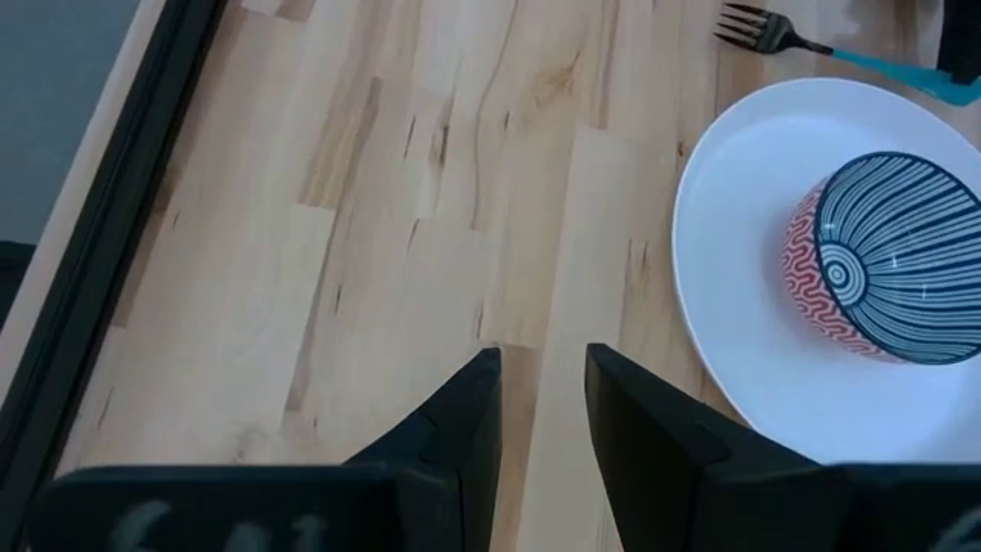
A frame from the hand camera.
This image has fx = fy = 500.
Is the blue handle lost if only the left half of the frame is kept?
Yes.
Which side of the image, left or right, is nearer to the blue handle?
Right.
